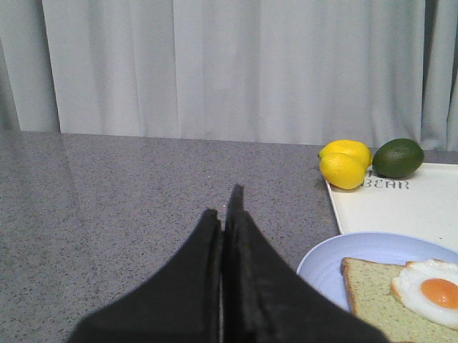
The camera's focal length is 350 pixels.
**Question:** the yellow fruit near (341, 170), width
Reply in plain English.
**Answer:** A grasp on the yellow fruit near (341, 170) requires a jaw opening of about 5.3 cm.

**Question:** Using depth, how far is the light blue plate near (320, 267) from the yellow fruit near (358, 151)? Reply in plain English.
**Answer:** distance from the light blue plate near (320, 267) to the yellow fruit near (358, 151) is roughly 27.1 cm

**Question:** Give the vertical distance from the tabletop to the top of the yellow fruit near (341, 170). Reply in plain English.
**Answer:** The top of the yellow fruit near (341, 170) is 6.2 cm above the tabletop.

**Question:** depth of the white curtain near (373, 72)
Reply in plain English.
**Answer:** The white curtain near (373, 72) appears at a camera distance of 70.7 cm.

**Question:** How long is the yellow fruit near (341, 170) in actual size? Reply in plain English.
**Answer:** The maximum extent of the yellow fruit near (341, 170) is roughly 7.4 cm.

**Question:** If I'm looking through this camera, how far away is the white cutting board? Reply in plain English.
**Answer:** From the lens, the white cutting board is about 54.7 cm away.

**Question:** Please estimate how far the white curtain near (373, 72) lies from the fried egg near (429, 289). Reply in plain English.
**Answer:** The 3D distance between the white curtain near (373, 72) and the fried egg near (429, 289) comes to 47.8 cm.

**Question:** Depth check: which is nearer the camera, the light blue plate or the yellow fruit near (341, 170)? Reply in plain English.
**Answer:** Comparing the light blue plate and the yellow fruit near (341, 170), the smaller distance from the camera belongs to the light blue plate.

